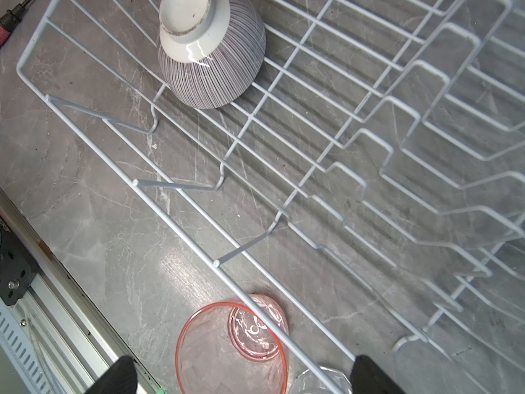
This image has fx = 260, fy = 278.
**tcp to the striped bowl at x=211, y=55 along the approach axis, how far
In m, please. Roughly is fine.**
Close to 0.20 m.

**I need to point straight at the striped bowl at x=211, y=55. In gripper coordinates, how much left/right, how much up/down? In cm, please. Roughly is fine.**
Move the gripper 3 cm to the left and 11 cm up.

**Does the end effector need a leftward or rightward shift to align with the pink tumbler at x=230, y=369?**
Left!

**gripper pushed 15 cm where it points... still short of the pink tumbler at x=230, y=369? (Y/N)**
N

